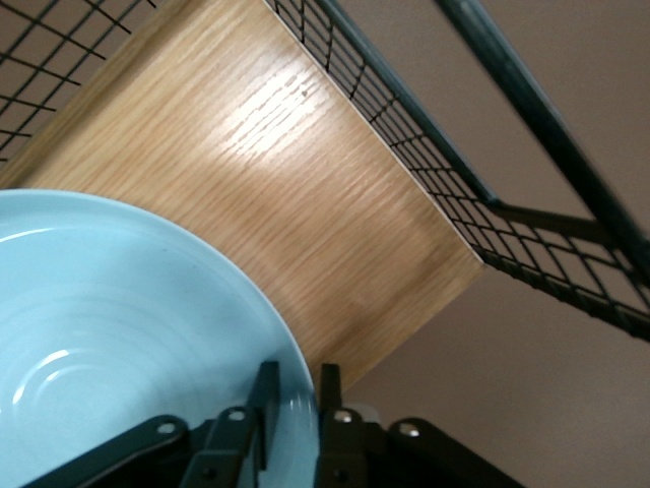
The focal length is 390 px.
From where the picture was taken, point <309, 175> is about 14.6 cm away.
The depth of point <442, 122> is 30.2 cm.
The camera sees the plate at <122, 305> at a depth of 14.7 cm.
From the lens, point <314, 89> is about 14.1 cm away.
The camera is separated from point <163, 67> by 13.8 cm.
Seen from the camera, point <317, 148> lies at a depth of 14.5 cm.
The camera is separated from point <28, 244> by 14.0 cm.
The camera sees point <193, 404> at a depth of 15.6 cm.
